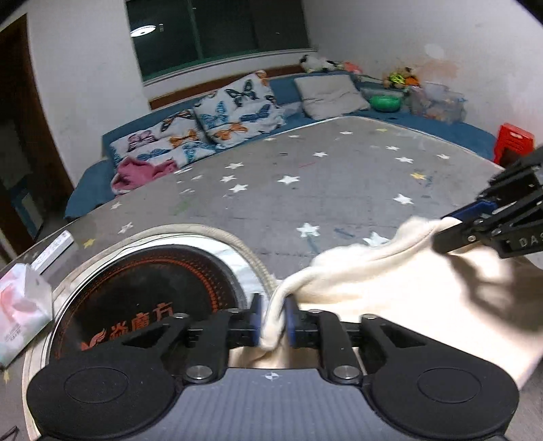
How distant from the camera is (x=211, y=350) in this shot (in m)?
0.071

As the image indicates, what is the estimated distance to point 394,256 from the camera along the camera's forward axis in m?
0.175

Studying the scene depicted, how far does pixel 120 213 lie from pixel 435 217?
450mm

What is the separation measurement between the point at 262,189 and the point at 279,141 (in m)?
0.203

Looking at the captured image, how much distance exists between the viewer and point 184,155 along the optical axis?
1.381 meters

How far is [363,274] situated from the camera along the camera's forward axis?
0.174m

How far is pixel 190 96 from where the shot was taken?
5.647 feet

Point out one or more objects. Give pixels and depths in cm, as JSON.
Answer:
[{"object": "cream garment", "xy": [390, 288], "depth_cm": 16.7}, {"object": "star-print table", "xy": [305, 190], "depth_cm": 31.2}, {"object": "round cooktop", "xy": [152, 285], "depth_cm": 23.0}]

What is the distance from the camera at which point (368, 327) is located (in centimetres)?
8.6

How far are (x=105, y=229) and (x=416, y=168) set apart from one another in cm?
48.8

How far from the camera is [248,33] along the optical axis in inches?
81.06

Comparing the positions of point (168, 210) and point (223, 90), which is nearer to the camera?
point (168, 210)

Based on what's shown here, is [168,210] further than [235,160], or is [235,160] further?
[235,160]

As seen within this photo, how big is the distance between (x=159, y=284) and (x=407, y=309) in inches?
8.65

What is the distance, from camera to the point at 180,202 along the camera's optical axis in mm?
350

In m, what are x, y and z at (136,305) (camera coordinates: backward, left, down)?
(-0.211, 0.132, 0.065)

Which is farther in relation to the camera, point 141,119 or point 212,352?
point 141,119

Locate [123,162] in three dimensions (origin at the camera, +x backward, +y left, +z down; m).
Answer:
(-1.264, 0.893, -0.454)
